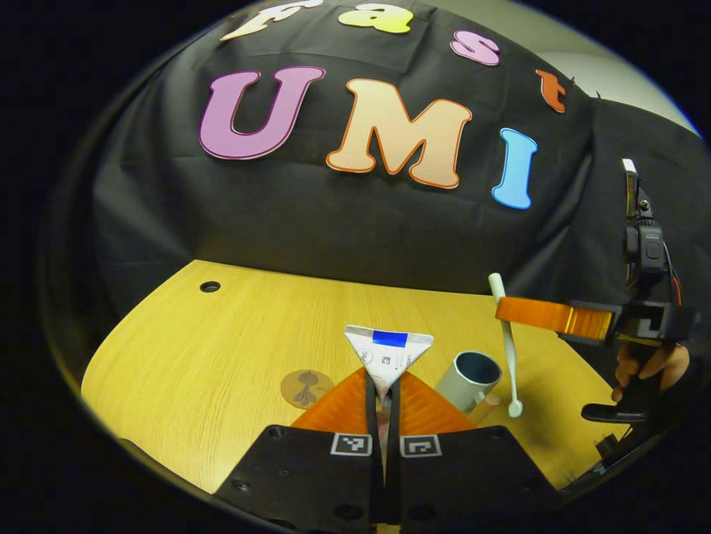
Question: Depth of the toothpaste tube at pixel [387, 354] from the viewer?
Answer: 13.1 centimetres.

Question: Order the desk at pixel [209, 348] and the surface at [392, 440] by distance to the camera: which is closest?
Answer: The surface at [392, 440].

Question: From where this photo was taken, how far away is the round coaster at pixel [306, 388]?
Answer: 30.9 centimetres.

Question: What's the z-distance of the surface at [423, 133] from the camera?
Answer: 50.7 centimetres.

